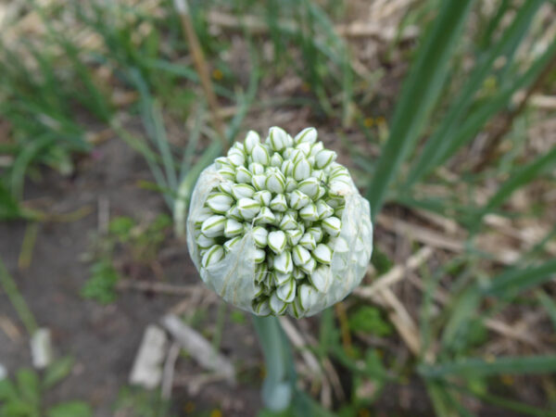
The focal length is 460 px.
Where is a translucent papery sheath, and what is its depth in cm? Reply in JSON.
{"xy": [280, 228], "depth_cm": 11.3}
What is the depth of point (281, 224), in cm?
11.2
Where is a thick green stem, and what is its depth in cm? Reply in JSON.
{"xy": [275, 363], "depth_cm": 15.6}
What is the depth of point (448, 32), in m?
0.12
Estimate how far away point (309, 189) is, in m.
0.11
